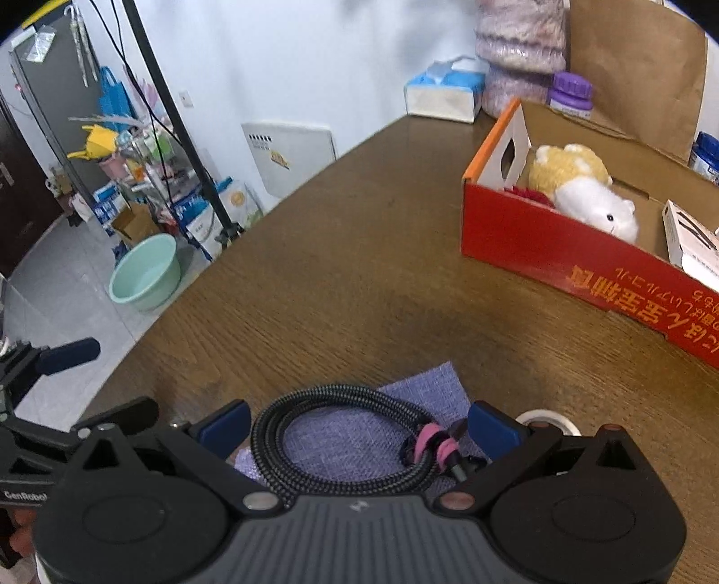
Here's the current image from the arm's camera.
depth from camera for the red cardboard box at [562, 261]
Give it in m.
0.197 m
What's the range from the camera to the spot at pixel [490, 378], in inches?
7.8 in
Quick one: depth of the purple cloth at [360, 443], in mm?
163 mm
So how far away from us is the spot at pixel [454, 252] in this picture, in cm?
25.9 cm
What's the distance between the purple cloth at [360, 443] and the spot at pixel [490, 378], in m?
0.092 m
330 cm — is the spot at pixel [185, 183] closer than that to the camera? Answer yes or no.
yes
